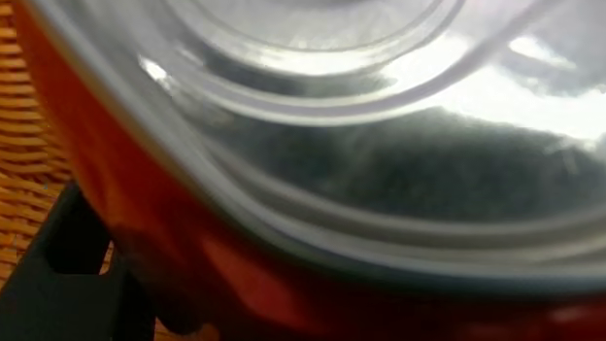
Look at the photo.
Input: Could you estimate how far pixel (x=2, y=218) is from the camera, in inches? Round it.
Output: 9
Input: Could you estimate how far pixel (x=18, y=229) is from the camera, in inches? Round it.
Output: 9
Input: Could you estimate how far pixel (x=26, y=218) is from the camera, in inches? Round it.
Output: 9
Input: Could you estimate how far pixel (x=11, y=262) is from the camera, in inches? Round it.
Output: 9
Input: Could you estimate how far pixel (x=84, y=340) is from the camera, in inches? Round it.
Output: 3
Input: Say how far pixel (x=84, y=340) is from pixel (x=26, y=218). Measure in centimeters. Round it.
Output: 17
